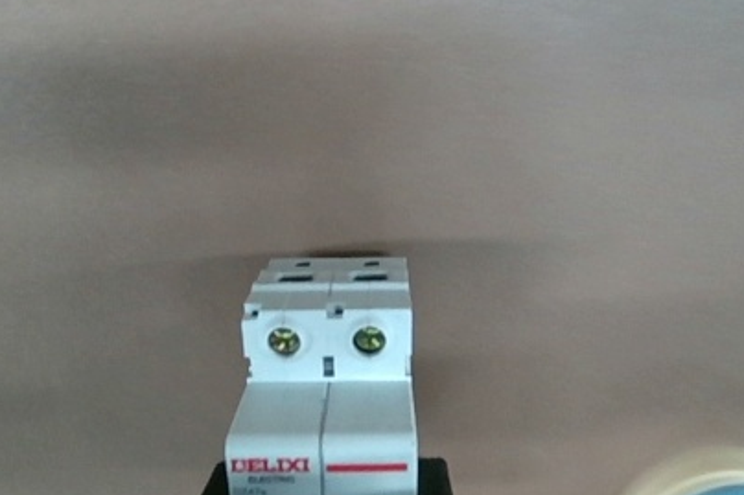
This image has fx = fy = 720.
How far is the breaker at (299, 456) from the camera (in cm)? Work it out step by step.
Physical size ≈ 3.5 cm
Edges: (227, 456), (417, 456)
Size in the image = 417 − 227 = 190 px
Depth = focal length × physical size ÷ size in the image = 720 × 3.5 ÷ 190 = 13.3 cm
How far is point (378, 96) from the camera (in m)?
0.19
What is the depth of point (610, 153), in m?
0.19
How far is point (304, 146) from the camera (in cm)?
19.2
